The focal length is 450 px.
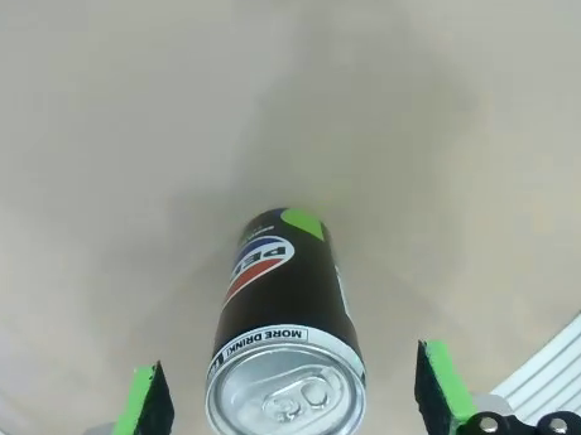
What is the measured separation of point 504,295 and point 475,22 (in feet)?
0.583

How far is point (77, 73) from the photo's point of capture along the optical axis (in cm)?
23.6

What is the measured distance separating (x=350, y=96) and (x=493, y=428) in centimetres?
19.2

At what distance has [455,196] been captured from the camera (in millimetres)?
262

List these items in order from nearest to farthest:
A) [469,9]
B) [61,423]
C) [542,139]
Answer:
[469,9] → [542,139] → [61,423]

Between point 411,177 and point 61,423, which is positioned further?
point 61,423

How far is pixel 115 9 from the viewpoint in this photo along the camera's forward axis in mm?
225

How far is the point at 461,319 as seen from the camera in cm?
28.9

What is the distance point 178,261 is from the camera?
0.274 metres

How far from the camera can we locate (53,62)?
233mm

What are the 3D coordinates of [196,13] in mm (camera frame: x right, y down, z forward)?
(-50, -112, 228)

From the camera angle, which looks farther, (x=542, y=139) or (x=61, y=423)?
(x=61, y=423)

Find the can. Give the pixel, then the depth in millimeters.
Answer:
(284, 353), 130 millimeters

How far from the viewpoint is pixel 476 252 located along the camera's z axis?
27.4 centimetres

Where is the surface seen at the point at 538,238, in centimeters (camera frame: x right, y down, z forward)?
(16.5, 1.3, 27.2)

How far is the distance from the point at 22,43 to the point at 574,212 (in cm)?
36.7

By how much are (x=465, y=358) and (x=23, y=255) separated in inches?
12.46

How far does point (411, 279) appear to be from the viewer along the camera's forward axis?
279 millimetres
